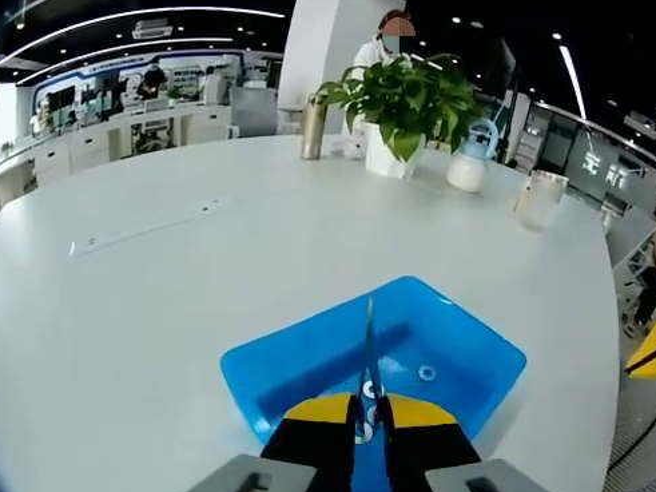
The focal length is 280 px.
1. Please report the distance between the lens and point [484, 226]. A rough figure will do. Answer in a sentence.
The range from the camera to point [484, 226] is 49 centimeters.
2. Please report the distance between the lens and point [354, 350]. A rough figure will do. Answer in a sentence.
The range from the camera to point [354, 350] is 21 centimeters.
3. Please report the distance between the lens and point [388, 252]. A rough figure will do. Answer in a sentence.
The range from the camera to point [388, 252] is 37 centimeters.
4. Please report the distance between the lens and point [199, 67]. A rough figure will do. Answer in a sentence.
The range from the camera to point [199, 67] is 390 centimeters.
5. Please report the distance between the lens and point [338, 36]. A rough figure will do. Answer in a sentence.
The range from the camera to point [338, 36] is 242 centimeters.
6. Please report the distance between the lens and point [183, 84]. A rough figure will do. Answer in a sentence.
The range from the camera to point [183, 84] is 393 centimeters.
